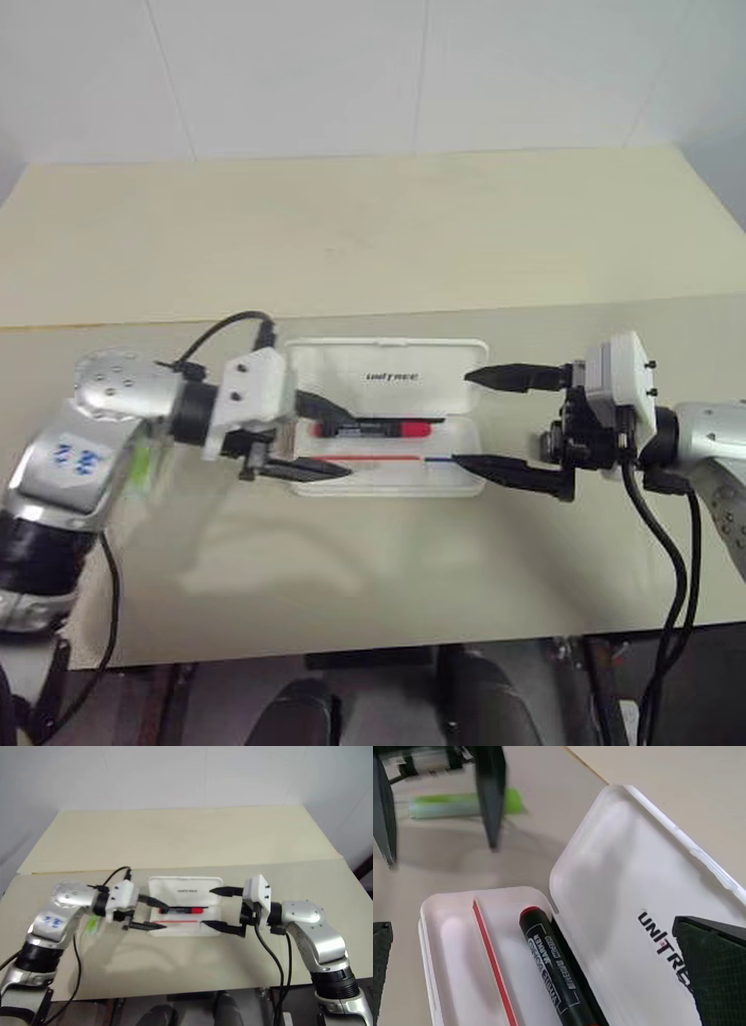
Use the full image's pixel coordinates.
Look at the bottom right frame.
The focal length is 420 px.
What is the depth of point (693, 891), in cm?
18.4
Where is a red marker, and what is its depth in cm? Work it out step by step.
Position in the image: (571, 1001)
Endpoints: (556, 1010), (585, 998)
Span in the image = √((585 - 556)² + (1010 - 998)²) = 31 px
True span ≈ 1.6 cm
Depth = focal length × true span / span in the image = 420 × 1.6 / 31 = 21.7 cm
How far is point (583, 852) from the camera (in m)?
0.26
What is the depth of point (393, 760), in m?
0.21
